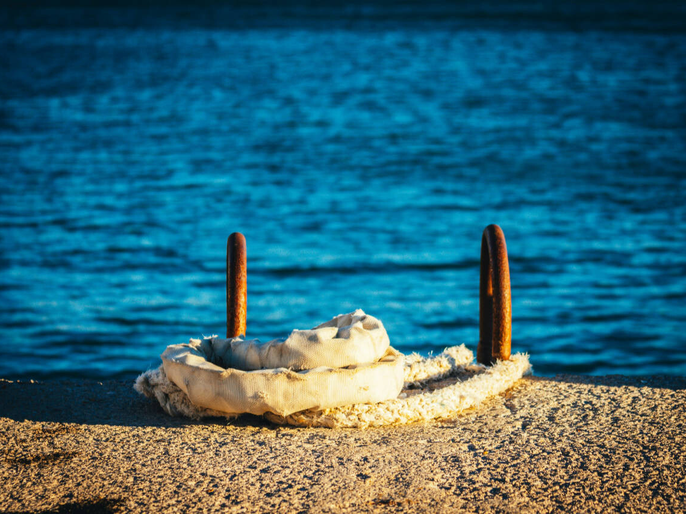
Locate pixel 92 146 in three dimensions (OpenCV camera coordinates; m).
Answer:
(-6.01, -2.65, 19.59)

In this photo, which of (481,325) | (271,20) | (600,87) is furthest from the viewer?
(271,20)

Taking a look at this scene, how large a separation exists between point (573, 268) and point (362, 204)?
15.2ft

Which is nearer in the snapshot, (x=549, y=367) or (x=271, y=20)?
(x=549, y=367)

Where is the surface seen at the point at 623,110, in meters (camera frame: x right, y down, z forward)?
(8.34, -4.36, 24.15)

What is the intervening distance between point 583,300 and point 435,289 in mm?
1827

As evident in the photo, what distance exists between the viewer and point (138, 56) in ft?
138

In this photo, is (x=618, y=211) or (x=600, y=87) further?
(x=600, y=87)

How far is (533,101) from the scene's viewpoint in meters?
26.3

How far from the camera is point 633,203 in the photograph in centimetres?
1393

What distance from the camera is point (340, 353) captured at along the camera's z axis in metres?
3.80

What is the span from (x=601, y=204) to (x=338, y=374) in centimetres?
1137

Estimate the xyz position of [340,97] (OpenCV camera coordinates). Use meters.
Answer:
(-0.08, -5.65, 28.81)

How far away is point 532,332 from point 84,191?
31.5 ft

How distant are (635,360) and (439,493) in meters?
5.99

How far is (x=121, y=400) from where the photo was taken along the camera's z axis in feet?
14.5

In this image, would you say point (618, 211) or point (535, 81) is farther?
point (535, 81)

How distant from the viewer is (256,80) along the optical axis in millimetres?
33841

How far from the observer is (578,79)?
103ft

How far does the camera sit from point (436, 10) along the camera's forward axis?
76.7 meters

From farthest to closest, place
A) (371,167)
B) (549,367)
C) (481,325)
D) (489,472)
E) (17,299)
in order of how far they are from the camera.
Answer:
(371,167) > (17,299) > (549,367) > (481,325) > (489,472)

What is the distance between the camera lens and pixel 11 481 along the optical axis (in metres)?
3.30

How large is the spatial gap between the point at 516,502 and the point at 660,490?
2.00 feet
